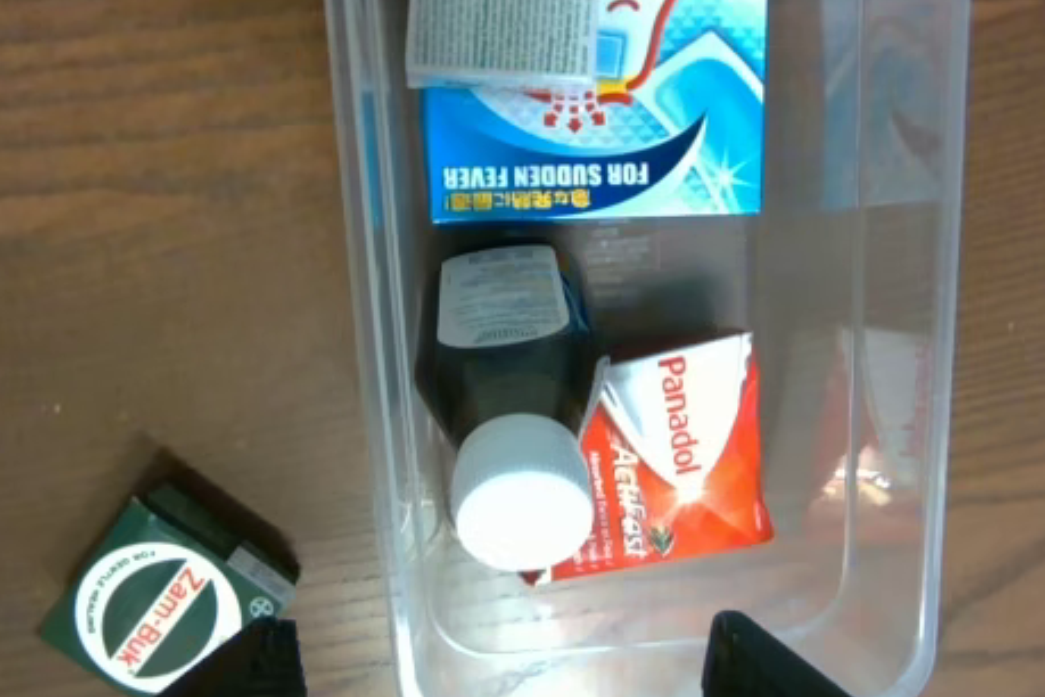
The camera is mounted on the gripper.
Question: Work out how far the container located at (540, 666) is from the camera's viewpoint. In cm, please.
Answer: 28 centimetres

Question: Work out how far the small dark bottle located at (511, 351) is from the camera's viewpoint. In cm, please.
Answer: 18 centimetres

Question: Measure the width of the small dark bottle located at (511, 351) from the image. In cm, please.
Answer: 4 centimetres

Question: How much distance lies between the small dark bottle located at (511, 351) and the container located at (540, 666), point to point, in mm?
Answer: 156 millimetres

